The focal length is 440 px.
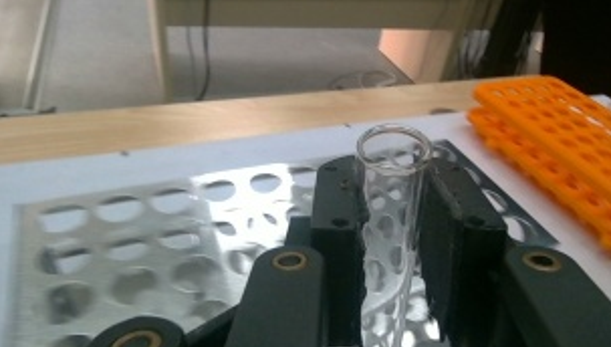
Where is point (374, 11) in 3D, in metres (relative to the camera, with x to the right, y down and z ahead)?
(0.253, -0.592, 1.602)

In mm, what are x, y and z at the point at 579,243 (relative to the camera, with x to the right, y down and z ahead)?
(220, 56, 330)

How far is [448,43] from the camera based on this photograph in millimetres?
1760

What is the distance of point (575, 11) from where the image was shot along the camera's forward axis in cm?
125.3

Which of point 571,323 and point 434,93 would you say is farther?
point 434,93

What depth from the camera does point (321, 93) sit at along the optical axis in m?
0.520

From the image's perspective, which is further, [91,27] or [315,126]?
[91,27]

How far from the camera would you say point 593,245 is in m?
0.330

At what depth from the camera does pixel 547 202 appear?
1.208 ft

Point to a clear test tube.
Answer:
(386,249)

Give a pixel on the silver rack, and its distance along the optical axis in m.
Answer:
[158,269], 0.183 m

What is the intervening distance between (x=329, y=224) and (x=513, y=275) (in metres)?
0.033

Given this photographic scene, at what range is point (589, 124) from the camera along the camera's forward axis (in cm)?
38.7

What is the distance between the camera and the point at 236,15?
1483mm

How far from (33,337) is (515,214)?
0.742 feet

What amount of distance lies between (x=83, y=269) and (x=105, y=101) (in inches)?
66.28

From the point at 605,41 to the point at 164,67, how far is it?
139.9cm

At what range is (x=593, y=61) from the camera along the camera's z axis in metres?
1.206

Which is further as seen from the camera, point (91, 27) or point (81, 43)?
point (91, 27)
